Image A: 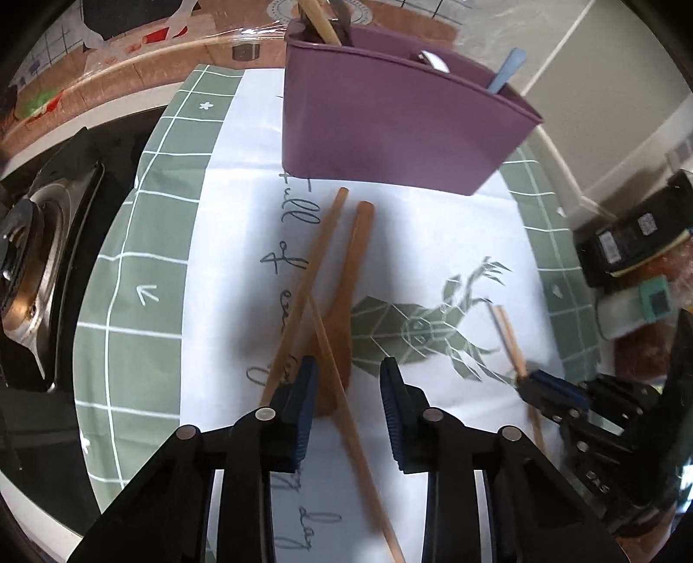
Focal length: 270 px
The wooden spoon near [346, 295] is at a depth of 0.163 m.
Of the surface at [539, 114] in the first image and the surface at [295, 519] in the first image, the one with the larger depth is the surface at [539, 114] in the first image.
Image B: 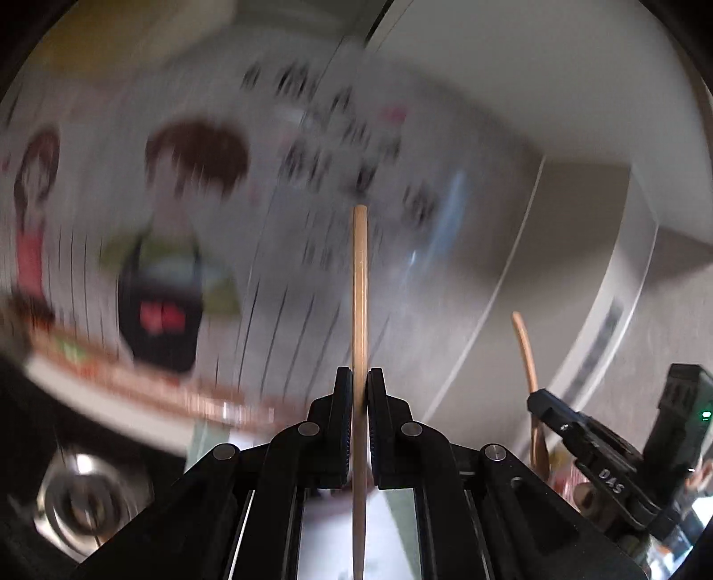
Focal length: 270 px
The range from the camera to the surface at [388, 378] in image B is 0.481 m.
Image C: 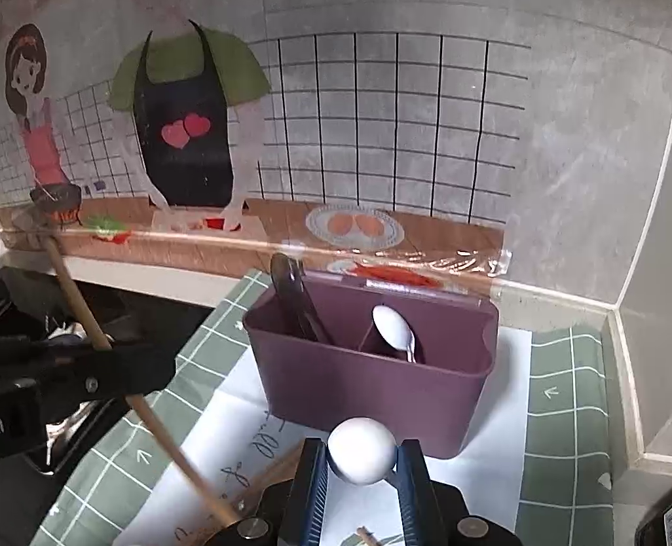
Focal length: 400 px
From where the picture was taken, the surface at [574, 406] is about 0.311 m away.
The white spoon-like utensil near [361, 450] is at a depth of 0.107 m.
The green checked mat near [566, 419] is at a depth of 0.306 m.
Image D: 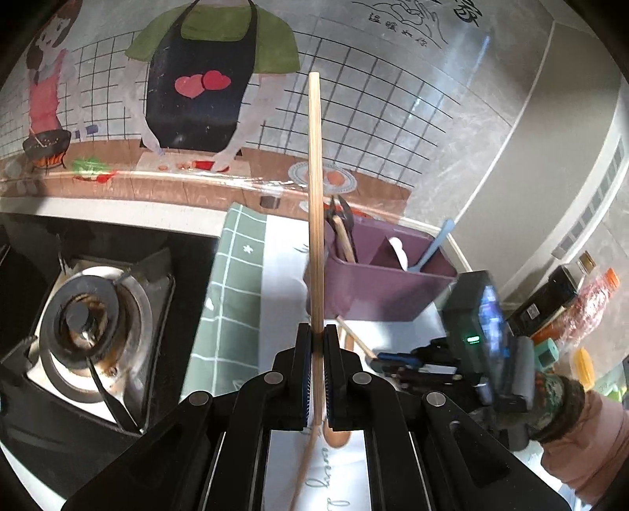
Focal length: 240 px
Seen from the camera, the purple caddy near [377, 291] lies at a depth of 0.274 m.
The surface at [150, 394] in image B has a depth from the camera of 0.384 m.
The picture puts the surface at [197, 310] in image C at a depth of 0.492 m.
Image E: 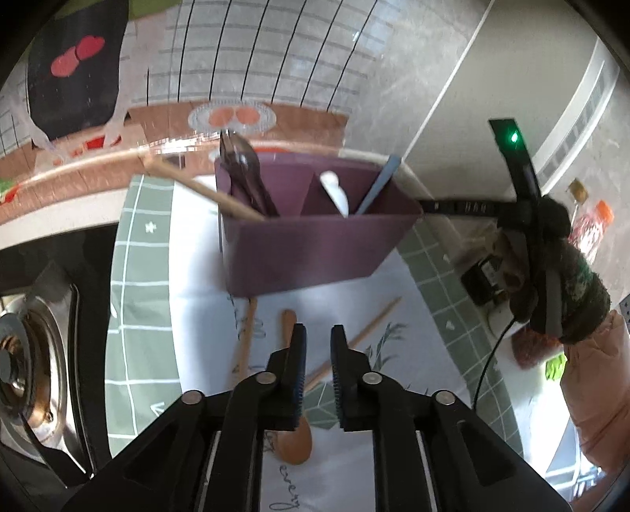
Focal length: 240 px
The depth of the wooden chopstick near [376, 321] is 0.262 m.
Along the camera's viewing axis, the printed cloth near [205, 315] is 0.207 m out.
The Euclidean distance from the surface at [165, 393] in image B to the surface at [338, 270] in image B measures 0.390 m.
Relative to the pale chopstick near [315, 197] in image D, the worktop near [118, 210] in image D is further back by 0.208 m.
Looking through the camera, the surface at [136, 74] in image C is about 0.447 m away.
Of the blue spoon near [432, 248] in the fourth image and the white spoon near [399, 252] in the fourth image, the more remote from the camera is the blue spoon.
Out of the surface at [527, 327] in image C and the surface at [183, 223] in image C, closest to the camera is the surface at [527, 327] in image C.
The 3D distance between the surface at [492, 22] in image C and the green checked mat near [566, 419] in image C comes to 0.367 m.
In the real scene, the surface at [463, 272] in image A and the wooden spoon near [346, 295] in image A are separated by 0.096 m, point to point.
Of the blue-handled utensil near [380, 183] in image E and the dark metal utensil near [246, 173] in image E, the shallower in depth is the dark metal utensil.
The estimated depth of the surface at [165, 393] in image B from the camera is 0.393 m.
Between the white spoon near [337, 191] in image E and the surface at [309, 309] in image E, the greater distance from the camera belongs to the surface at [309, 309] in image E.
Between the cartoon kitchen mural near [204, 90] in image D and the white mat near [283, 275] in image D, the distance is 0.297 m.
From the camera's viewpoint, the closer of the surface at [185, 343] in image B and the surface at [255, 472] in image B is the surface at [255, 472] in image B.
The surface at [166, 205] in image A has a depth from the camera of 0.145 m.
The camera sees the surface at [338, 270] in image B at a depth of 0.384 m.
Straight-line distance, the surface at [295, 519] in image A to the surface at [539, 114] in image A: 0.328 m.
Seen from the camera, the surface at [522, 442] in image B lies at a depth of 0.343 m.
